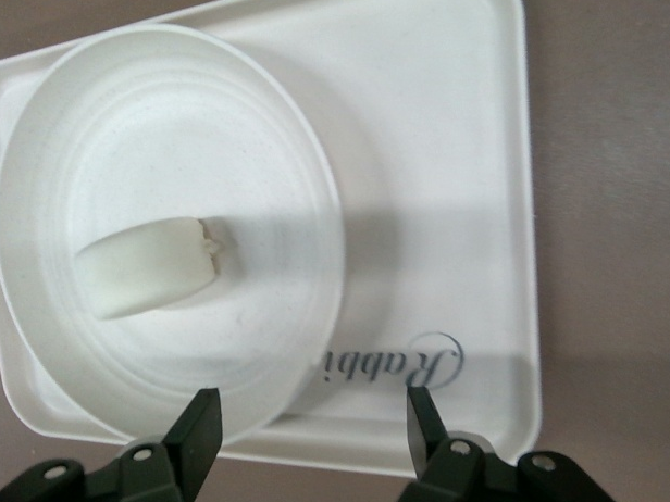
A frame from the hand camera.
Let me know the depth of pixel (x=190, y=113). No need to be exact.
21 cm
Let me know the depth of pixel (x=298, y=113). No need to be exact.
19 cm
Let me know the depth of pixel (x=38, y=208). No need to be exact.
25 cm
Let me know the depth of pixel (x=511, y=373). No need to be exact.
18 cm
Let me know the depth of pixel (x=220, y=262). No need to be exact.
22 cm
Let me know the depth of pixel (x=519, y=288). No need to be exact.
17 cm
